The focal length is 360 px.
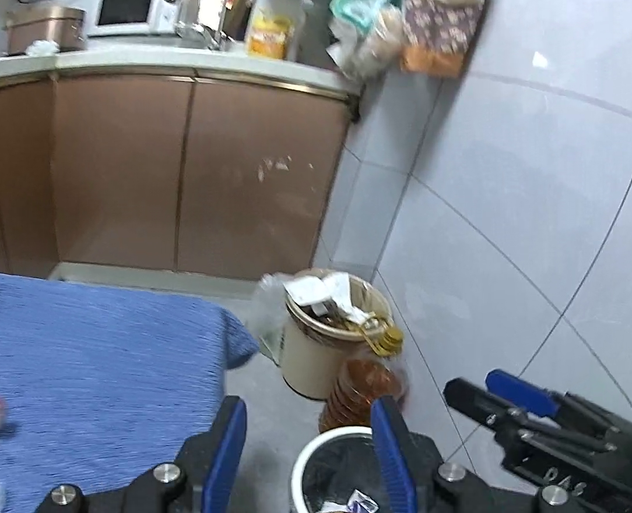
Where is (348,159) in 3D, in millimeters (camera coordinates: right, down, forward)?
(90, -276, 982)

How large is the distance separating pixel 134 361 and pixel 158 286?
889 millimetres

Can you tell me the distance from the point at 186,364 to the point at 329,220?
780 millimetres

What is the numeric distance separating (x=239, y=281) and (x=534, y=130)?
1.00 metres

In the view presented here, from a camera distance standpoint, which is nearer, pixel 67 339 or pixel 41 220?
pixel 67 339

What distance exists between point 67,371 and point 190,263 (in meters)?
0.86

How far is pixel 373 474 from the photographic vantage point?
0.59 meters

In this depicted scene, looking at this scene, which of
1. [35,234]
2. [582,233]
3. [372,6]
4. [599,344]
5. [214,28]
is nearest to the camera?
[599,344]

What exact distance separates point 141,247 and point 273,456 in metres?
0.78

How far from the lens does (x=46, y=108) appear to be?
76.6cm

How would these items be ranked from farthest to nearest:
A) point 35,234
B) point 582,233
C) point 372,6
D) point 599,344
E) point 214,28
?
1. point 214,28
2. point 35,234
3. point 372,6
4. point 582,233
5. point 599,344

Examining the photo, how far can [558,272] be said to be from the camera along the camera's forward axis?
1.388 ft

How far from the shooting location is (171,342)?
385mm

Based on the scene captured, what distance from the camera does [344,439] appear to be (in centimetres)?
56.0

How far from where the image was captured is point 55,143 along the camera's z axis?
2.787 ft

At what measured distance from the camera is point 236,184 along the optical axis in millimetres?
1044

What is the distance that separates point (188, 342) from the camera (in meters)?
0.39

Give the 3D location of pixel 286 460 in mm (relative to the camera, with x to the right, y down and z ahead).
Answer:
(-70, 481, 750)

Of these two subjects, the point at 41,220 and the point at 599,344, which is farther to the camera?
the point at 41,220

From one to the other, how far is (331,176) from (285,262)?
0.33m

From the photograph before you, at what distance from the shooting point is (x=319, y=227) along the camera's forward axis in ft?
3.81

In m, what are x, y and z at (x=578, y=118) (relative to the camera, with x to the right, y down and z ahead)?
(0.383, -0.223, 0.398)
